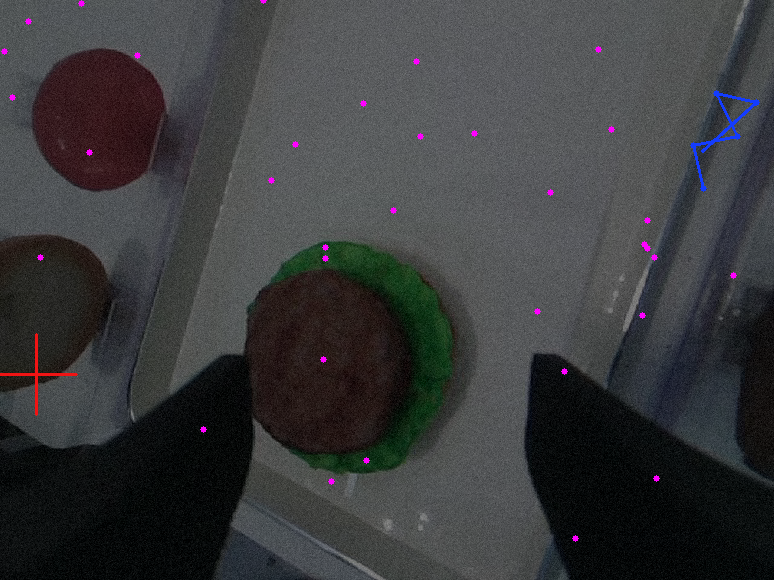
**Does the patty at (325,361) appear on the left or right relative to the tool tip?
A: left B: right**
A

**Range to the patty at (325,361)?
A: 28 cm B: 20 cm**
A

